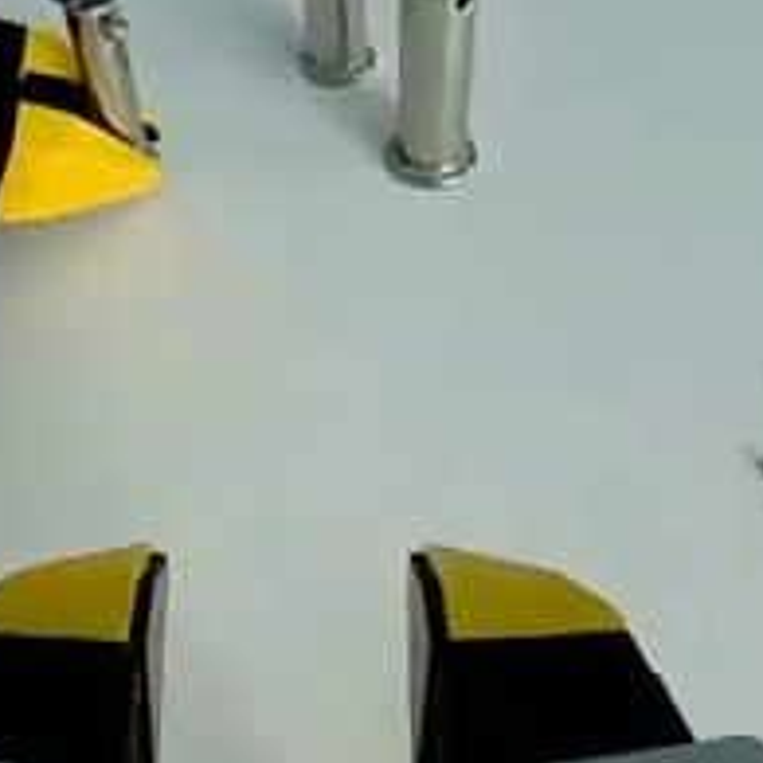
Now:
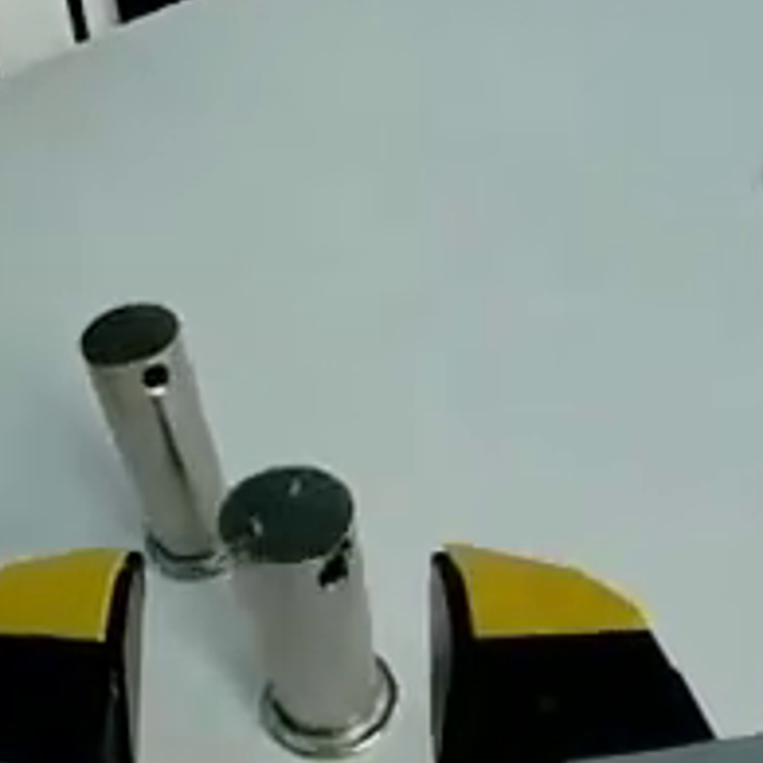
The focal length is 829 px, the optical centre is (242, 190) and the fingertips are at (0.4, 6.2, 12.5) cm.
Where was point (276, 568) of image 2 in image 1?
out of view
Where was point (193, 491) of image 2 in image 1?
[347, 16]
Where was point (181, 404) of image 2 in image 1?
out of view
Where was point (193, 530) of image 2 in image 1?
[343, 52]
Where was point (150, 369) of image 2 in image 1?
out of view
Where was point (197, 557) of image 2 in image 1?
[343, 75]
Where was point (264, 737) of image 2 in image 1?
[382, 173]
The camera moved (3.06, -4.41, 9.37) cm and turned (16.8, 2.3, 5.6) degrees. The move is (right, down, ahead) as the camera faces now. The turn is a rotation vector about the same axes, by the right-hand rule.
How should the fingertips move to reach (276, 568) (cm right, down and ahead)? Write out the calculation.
Match in image 1: out of view, so can't triangulate
Depth by eye ≈ 10.4 cm
Right of the camera ≈ 0.5 cm
Down from the camera ≈ 5.1 cm
From the fingertips = (right, down, depth) - fingertips = (0.5, 5.1, 10.4) - (0.4, 6.2, 12.5) = (0.1, -1.1, -2.1) cm
Between the fingers? maybe
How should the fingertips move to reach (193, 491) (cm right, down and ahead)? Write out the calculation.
Match in image 1: (347, 16)
Lens distortion: too large to triangulate
Depth by eye ≈ 16.3 cm
Right of the camera ≈ -1.0 cm
Down from the camera ≈ 6.2 cm
From the fingertips = (right, down, depth) - fingertips = (-1.0, 6.2, 16.3) - (0.4, 6.2, 12.5) = (-1.4, 0.0, 3.8) cm
Between the fingers? no
